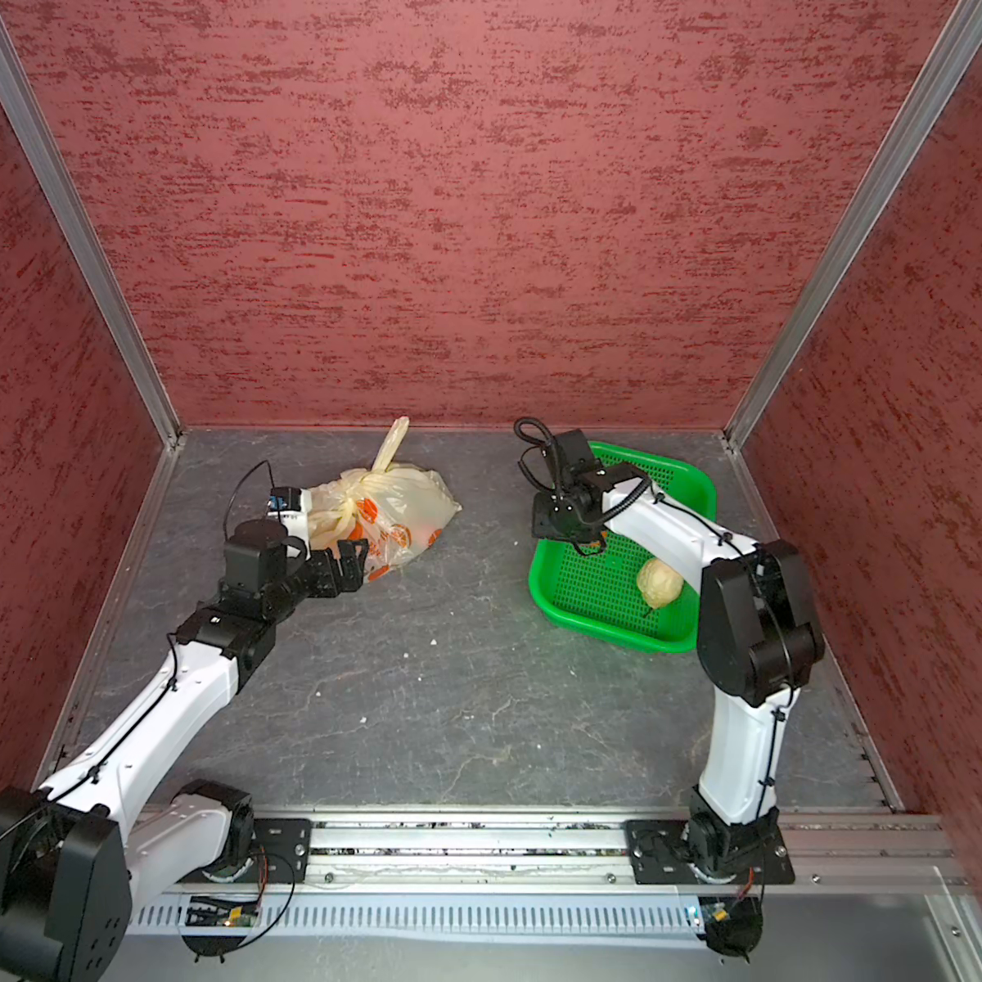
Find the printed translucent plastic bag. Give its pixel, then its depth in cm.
(398, 511), 97.9 cm
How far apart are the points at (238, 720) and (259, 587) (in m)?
0.34
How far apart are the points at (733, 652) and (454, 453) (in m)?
0.74
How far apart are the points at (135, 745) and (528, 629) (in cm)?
62.9
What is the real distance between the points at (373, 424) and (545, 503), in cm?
50.0
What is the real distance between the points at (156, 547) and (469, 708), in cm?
61.8
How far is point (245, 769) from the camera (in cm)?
82.0
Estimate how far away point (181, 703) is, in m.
0.51
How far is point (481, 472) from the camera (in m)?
1.17
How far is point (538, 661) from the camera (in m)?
0.92
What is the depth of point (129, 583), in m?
1.03
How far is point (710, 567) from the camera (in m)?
0.54
